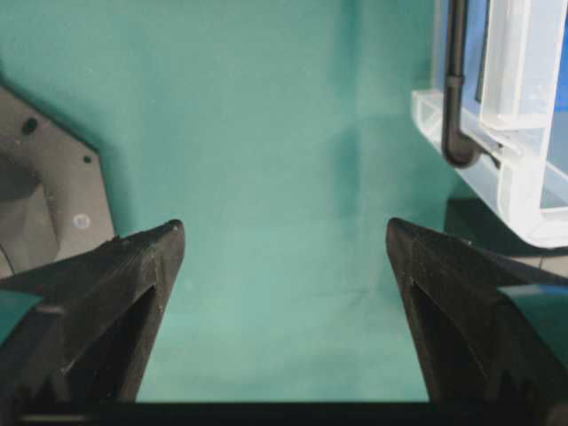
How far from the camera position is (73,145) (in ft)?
1.20

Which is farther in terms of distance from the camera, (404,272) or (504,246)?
(504,246)

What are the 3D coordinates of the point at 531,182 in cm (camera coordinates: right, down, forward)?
(11.3, -1.1, 24.8)

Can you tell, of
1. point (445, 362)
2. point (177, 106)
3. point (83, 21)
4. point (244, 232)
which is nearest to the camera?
point (445, 362)

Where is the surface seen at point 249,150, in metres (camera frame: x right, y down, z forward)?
(-0.017, -0.040, 0.393)

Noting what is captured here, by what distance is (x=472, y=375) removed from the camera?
126 mm

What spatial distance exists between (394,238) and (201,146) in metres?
0.26

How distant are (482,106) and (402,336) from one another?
28.1 cm

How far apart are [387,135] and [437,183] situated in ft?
0.19

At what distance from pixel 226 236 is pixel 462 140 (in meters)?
0.19

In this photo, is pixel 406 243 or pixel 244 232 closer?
pixel 406 243

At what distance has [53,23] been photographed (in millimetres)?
346

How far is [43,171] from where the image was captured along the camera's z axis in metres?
0.38

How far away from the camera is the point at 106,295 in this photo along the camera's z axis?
10.9 cm

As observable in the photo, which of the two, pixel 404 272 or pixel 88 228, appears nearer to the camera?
pixel 404 272

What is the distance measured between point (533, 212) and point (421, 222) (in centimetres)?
18.0

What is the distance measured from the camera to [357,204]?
16.56 inches

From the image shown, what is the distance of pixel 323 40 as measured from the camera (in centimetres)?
36.6

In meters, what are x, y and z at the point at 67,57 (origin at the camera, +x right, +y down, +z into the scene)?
(-0.131, -0.095, 0.355)

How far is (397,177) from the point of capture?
415 millimetres

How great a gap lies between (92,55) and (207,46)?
0.07 metres

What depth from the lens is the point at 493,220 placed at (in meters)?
0.40

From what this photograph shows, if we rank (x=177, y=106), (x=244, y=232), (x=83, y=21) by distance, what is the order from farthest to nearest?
(x=244, y=232) → (x=177, y=106) → (x=83, y=21)
